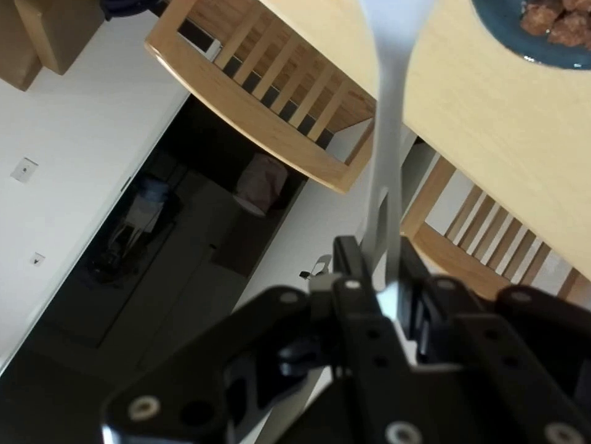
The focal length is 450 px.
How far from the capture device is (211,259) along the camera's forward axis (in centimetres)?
486.5

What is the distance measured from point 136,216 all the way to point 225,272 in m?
1.479

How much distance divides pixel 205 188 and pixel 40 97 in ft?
8.698

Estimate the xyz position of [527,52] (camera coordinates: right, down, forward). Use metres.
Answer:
(0.227, -0.166, 0.443)

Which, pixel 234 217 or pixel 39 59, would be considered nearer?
pixel 39 59

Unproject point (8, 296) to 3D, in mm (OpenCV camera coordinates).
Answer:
(-1364, 354, 2149)

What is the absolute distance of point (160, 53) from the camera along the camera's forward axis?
77.3cm

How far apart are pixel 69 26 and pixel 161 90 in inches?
22.02

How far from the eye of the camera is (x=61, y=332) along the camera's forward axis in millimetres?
4489

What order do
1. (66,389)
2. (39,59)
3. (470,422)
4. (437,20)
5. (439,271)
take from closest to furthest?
(470,422) → (437,20) → (439,271) → (39,59) → (66,389)

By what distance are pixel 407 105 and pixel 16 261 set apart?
2.125m

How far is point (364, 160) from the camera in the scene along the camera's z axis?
3.041 ft

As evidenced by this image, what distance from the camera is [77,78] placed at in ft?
7.285

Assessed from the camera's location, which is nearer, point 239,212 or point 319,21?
point 319,21

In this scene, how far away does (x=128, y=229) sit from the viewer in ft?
11.916

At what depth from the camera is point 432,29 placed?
1.759 feet

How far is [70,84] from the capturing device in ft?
7.257
